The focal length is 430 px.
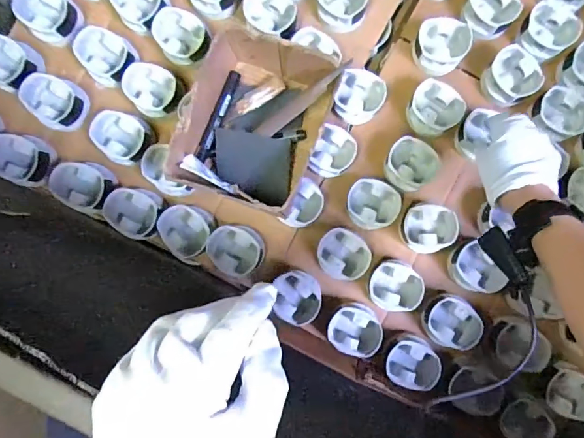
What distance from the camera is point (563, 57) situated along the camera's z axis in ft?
2.026

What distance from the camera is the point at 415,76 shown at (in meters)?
0.644

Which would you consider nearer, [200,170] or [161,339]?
[161,339]

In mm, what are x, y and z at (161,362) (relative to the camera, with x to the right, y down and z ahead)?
(-67, 74, 226)

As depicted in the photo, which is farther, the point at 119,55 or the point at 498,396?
the point at 119,55

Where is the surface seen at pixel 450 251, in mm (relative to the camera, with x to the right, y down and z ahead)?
(238, 49, 629)

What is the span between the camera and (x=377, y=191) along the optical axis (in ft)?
2.003

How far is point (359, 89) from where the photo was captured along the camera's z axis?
2.077 ft

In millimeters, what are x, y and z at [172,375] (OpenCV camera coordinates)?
(-60, 79, 219)

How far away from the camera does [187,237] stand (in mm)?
646

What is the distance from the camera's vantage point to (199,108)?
0.567 metres

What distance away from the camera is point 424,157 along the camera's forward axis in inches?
24.36

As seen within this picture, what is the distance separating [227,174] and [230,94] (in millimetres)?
111

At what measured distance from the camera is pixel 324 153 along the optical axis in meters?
0.622

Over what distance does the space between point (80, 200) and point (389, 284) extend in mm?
468

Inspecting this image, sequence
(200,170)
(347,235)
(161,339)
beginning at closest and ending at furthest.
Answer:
(161,339), (200,170), (347,235)

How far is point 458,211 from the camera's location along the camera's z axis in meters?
0.646

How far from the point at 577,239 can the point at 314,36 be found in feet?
1.470

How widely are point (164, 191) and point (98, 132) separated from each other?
12.8cm

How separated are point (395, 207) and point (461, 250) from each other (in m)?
0.115

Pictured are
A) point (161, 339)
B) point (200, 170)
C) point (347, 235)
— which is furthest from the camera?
point (347, 235)

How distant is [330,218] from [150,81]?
1.109ft

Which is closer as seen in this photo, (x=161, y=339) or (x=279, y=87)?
(x=161, y=339)
